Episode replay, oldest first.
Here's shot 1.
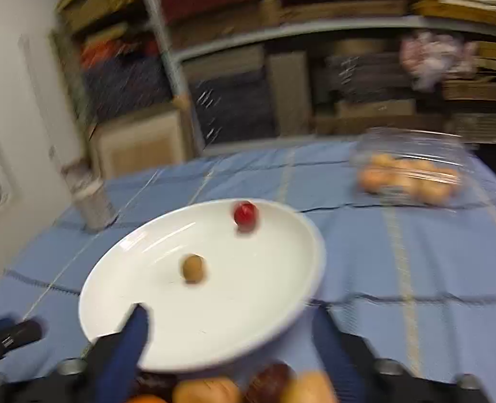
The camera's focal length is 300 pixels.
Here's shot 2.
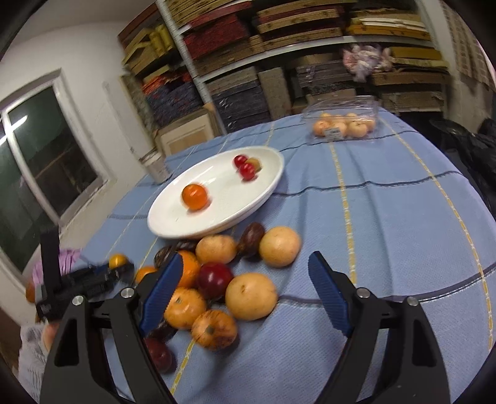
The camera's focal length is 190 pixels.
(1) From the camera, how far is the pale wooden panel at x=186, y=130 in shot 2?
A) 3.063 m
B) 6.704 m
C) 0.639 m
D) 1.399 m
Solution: D)
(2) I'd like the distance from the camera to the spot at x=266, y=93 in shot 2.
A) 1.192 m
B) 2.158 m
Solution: A)
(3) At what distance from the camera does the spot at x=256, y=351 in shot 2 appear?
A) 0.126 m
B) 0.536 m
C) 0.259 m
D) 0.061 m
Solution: A)
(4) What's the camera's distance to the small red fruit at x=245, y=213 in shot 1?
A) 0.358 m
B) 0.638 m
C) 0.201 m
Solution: A)
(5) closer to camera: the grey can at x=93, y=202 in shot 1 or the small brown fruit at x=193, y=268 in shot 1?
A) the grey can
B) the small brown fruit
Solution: B)
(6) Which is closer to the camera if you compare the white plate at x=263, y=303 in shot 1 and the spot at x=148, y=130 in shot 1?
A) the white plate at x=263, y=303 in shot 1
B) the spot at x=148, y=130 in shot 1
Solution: A)
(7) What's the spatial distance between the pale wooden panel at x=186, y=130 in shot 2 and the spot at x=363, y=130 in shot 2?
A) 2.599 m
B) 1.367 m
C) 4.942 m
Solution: B)
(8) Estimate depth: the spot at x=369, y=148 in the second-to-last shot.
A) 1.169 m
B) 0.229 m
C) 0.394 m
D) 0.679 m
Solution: C)
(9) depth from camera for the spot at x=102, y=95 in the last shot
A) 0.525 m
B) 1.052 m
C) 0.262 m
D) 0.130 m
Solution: B)
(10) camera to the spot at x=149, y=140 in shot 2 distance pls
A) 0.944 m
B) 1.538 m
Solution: B)
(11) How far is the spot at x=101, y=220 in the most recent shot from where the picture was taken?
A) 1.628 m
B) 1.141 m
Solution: B)
